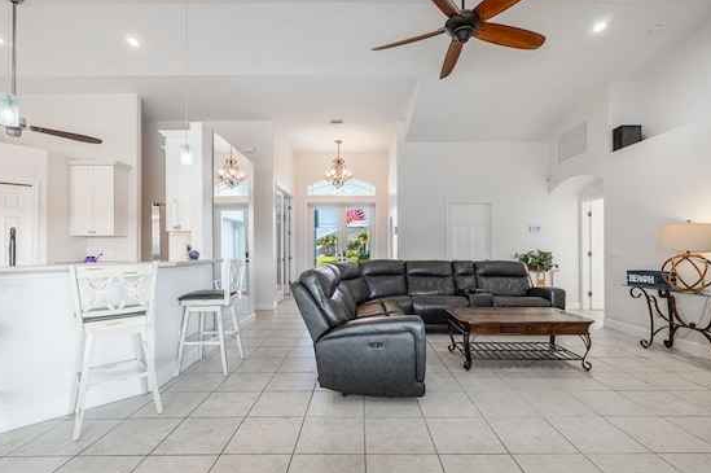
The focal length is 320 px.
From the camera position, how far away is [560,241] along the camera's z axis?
6255 millimetres

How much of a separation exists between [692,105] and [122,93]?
7.92 metres

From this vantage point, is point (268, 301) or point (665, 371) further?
point (268, 301)

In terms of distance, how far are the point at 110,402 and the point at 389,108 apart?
5.47 meters

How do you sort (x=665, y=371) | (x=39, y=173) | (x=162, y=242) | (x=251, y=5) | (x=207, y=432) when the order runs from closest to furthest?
(x=207, y=432) < (x=665, y=371) < (x=251, y=5) < (x=39, y=173) < (x=162, y=242)

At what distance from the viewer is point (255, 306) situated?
631 centimetres

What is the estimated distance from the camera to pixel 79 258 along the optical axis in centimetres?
506

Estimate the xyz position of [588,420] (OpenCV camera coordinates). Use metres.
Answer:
(1.59, 1.26, 2.19)

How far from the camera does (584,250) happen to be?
6.14 m

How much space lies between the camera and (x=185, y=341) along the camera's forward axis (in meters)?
3.16

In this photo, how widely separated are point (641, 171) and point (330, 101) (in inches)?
181

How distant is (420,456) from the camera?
180 centimetres

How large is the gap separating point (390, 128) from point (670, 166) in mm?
4491

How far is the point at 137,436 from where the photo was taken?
2016 mm

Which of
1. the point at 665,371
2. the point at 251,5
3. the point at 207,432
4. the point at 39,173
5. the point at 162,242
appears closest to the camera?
the point at 207,432

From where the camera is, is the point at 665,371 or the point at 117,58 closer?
the point at 665,371

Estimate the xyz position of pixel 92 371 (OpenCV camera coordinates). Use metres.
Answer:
(-1.80, 0.92, 2.19)

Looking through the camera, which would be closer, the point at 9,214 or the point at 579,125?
the point at 9,214

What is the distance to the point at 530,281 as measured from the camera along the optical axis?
17.0ft

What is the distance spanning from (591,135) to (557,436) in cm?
497

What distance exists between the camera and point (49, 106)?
512cm

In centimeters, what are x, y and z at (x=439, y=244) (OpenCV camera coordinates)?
(167, 16, 645)

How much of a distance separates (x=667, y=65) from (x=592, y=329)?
3.67 metres
